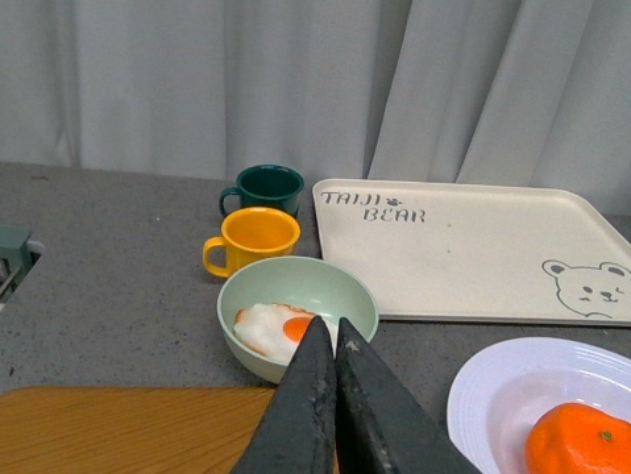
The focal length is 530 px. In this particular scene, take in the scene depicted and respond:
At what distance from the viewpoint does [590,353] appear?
46.5 cm

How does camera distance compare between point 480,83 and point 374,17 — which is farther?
point 480,83

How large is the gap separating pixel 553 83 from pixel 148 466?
0.609 m

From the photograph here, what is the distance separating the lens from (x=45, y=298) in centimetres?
49.6

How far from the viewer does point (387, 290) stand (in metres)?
0.559

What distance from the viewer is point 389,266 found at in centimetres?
59.4

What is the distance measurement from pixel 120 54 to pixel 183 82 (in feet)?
0.275

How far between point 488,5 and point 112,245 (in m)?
0.509

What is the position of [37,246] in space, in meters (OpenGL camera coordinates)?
(-0.315, -0.011, -0.572)

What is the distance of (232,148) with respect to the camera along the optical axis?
2.346ft

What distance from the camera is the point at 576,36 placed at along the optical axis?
0.623 m

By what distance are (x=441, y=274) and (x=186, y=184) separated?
1.164 ft

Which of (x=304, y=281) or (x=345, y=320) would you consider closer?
(x=345, y=320)

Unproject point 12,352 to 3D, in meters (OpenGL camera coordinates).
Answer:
(-0.263, -0.100, -0.434)

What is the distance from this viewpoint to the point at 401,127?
2.239 feet

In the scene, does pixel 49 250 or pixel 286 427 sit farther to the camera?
pixel 49 250

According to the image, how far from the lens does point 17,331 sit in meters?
0.455

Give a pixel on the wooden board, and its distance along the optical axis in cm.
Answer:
(104, 461), 34.8 cm
